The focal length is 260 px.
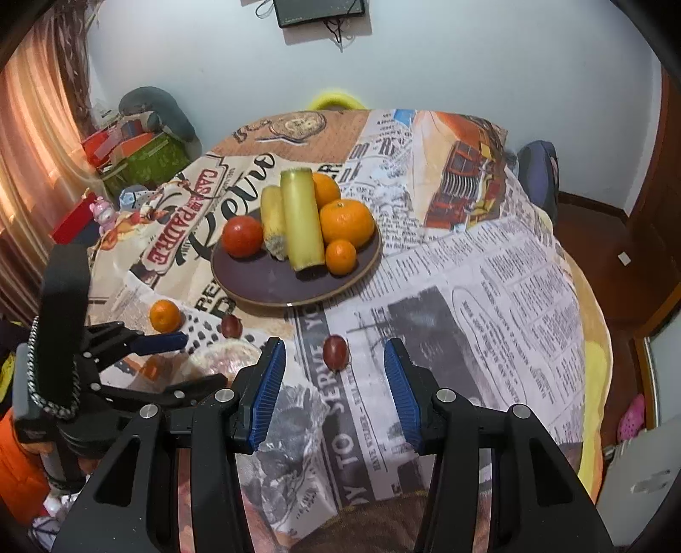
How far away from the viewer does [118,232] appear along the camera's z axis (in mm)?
356

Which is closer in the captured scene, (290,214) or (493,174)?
(290,214)

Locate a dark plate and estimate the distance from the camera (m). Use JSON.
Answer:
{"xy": [272, 285], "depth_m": 0.268}

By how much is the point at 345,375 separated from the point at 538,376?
0.571 ft

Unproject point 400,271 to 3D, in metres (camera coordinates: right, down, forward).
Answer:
(0.070, -0.011, 0.267)

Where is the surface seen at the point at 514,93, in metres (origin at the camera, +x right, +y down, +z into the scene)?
(0.897, -0.929, 0.807)

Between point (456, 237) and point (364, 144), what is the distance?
0.940ft

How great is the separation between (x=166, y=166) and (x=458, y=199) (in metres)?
1.61

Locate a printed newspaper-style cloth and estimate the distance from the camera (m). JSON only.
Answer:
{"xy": [468, 277], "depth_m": 0.245}

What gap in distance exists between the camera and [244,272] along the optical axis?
28.4cm

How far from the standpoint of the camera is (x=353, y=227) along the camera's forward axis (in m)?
0.27

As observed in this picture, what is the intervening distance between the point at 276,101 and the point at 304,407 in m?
1.44

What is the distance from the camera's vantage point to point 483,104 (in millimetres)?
924

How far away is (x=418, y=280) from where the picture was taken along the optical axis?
0.26 m

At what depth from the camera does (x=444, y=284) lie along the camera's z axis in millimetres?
246

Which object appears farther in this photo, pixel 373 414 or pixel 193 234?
pixel 193 234

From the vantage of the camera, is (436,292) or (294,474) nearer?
(294,474)

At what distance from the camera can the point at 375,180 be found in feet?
1.25

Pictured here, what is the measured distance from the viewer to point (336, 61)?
36.55 inches
